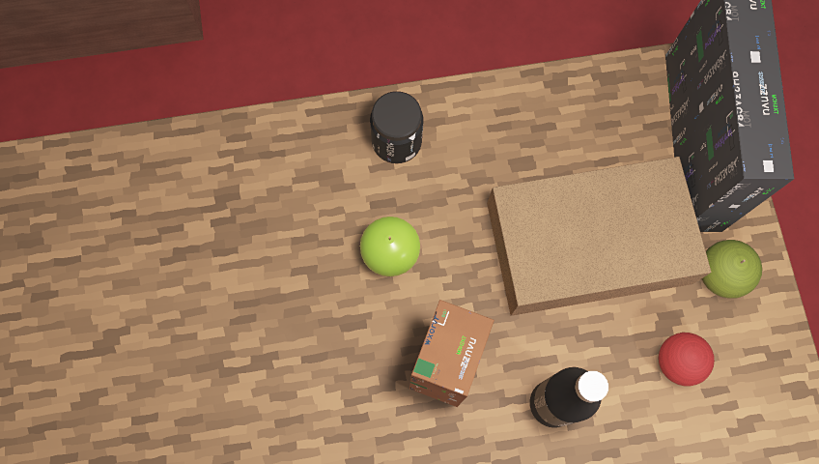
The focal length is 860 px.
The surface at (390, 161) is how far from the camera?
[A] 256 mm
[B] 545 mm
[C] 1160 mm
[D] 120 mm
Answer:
C
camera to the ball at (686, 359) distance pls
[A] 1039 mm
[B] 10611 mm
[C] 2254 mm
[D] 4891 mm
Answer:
A
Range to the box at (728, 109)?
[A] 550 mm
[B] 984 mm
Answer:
B
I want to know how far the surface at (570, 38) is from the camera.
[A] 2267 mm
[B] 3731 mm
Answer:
A
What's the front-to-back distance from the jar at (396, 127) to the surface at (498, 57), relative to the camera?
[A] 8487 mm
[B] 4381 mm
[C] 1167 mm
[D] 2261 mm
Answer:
C
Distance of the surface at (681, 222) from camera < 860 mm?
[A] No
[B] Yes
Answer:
A
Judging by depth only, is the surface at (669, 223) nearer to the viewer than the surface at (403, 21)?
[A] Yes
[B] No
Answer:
A
